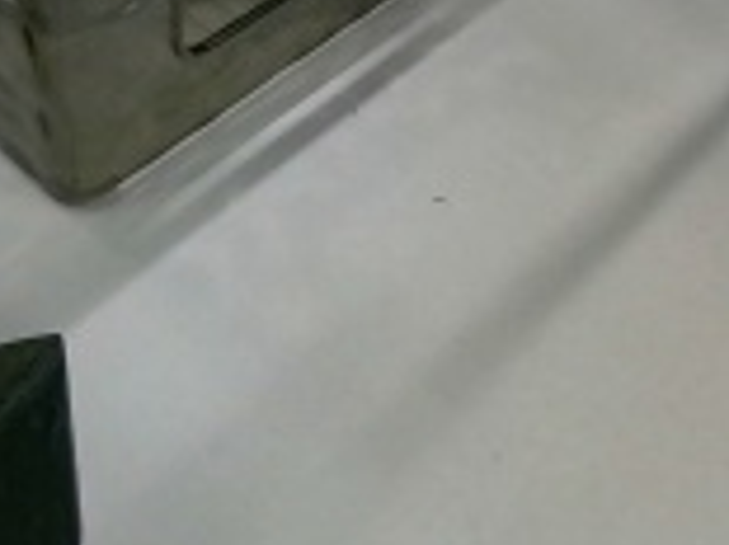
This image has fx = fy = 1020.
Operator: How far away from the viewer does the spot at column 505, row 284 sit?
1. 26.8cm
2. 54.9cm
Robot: 1
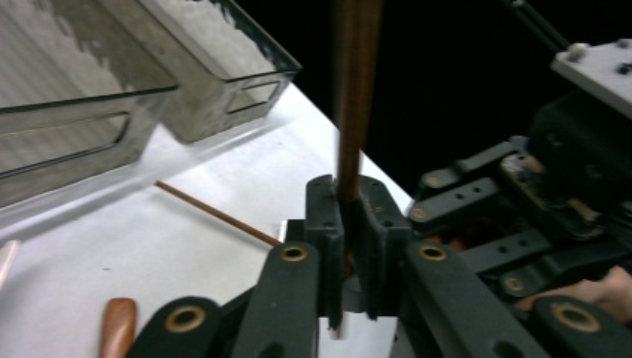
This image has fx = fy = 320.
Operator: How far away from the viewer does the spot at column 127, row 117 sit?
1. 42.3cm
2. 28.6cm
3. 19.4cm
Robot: 3
